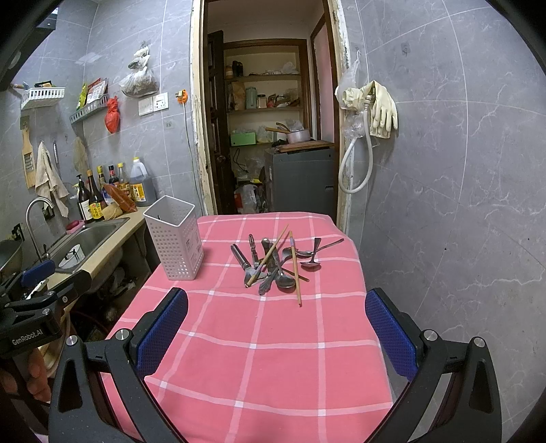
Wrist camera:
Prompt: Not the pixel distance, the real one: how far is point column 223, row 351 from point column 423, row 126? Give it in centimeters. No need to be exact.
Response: 82 centimeters.

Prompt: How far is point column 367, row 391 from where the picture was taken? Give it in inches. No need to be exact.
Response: 8 inches.

